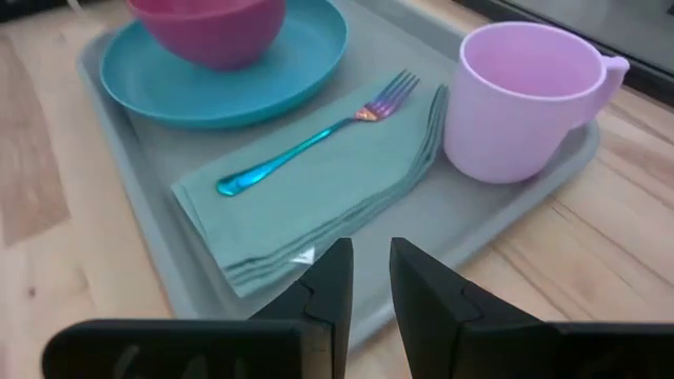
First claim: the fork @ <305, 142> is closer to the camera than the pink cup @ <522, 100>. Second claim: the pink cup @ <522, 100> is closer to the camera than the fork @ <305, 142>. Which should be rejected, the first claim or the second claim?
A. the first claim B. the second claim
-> A. the first claim
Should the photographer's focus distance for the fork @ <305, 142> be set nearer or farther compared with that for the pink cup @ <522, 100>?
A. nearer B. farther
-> B. farther
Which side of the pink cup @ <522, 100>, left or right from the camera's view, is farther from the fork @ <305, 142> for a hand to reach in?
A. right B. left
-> A. right
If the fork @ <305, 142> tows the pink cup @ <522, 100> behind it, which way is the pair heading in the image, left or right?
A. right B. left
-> B. left
